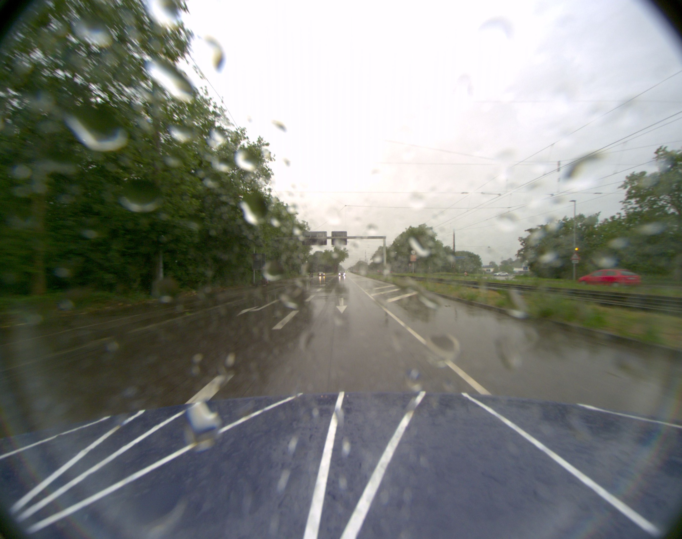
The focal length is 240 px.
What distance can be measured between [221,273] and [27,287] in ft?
38.1

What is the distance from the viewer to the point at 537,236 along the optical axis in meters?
53.0

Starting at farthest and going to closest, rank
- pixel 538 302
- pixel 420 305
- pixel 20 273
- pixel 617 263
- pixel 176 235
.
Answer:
pixel 617 263
pixel 176 235
pixel 420 305
pixel 20 273
pixel 538 302

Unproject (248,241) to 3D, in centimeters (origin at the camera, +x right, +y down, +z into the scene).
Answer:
(-664, -213, 1699)

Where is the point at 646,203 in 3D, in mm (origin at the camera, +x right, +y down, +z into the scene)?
(31038, -6950, 24426)

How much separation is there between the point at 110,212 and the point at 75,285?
3110 mm

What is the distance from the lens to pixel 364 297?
1453cm

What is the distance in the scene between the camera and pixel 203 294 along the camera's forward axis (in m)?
15.5

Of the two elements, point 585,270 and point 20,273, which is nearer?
point 20,273

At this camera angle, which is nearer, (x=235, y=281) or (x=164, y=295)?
(x=164, y=295)

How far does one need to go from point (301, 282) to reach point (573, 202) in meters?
35.6

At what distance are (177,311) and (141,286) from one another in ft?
23.6

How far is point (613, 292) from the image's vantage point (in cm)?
1280

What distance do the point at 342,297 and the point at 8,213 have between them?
42.2ft

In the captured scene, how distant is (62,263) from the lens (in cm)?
833

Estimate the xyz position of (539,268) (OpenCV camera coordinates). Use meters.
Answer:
(38.87, -0.79, 47.19)

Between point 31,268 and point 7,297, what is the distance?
155cm

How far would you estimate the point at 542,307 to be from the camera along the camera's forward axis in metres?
6.17

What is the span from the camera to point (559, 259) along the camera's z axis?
3958 centimetres

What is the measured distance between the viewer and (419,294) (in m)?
15.1

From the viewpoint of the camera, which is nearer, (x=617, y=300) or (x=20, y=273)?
(x=20, y=273)

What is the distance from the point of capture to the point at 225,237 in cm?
1670

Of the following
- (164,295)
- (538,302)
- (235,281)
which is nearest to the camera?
(538,302)
